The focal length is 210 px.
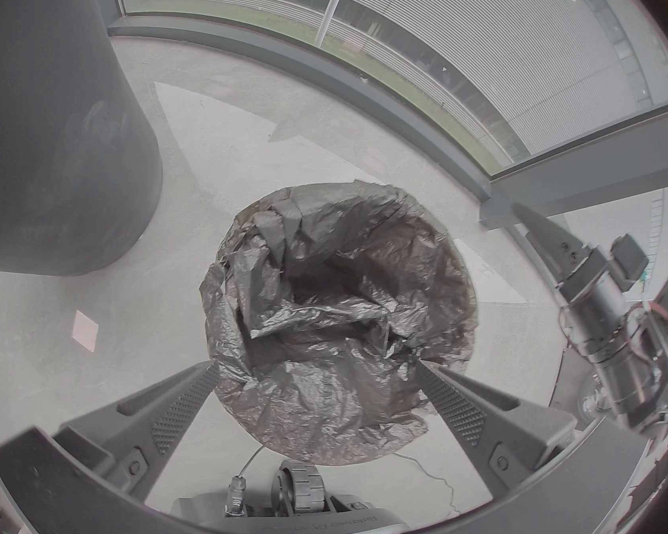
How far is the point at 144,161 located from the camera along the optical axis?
210 millimetres

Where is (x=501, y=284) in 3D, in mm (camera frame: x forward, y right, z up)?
(599, 571, -60)

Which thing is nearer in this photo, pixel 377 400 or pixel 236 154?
pixel 377 400

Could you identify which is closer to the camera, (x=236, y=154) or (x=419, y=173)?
(x=236, y=154)

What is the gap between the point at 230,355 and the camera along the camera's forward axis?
10.5 centimetres

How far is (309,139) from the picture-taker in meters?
0.38

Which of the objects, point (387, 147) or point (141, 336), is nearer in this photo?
point (141, 336)

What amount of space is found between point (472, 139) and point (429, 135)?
0.16 m

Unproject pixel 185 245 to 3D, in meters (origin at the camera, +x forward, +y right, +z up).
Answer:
(0.288, -0.245, 0.034)

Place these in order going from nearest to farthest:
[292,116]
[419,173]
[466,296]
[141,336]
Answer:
[466,296] < [141,336] < [292,116] < [419,173]

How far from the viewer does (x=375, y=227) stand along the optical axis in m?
0.18

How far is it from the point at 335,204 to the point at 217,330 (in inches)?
4.32

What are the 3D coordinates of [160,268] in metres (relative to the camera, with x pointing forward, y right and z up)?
(0.271, -0.284, -0.004)

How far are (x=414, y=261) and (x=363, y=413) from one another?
0.495 ft

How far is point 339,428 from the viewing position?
0.462 ft

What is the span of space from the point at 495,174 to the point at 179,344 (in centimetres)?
92.3

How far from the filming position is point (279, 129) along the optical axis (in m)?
0.35

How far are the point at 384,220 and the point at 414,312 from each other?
0.10 meters

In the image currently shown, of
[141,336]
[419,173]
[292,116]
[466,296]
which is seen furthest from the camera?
[419,173]

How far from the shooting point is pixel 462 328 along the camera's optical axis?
18.0cm

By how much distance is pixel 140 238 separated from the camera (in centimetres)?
25.7

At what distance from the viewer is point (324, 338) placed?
9.42 inches
